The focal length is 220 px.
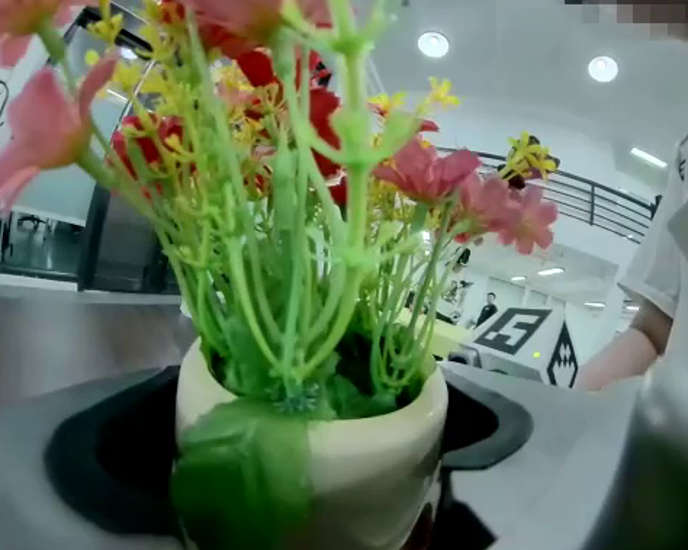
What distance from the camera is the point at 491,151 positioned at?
3284 millimetres

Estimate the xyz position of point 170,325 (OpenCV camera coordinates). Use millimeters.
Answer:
(-410, 130, 423)

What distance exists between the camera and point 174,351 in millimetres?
350

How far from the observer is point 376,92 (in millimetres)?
3677

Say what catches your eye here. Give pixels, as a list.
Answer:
- flower pot [344, 454]

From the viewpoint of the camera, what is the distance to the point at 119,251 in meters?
1.483

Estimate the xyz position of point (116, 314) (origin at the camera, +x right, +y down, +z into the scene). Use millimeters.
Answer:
(-519, 103, 346)

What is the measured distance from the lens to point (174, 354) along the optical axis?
0.342 m

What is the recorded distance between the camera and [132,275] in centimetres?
167.5

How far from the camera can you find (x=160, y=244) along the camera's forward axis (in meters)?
1.868

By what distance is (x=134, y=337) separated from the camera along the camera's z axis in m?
0.318
